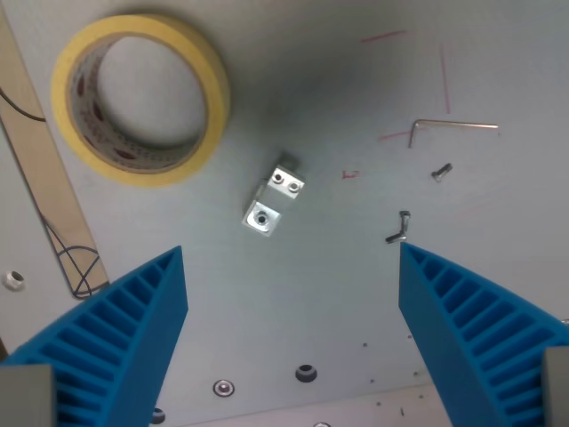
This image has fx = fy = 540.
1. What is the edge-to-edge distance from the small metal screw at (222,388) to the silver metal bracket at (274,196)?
0.146 metres
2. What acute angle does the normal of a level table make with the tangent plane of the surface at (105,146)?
0 degrees
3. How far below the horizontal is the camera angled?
68 degrees
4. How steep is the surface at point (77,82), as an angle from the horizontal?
87 degrees
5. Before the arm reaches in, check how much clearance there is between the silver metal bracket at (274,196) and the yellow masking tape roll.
0.042 metres
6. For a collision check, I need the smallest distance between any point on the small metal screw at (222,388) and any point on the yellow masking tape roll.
0.192 metres
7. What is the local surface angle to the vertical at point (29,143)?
89 degrees
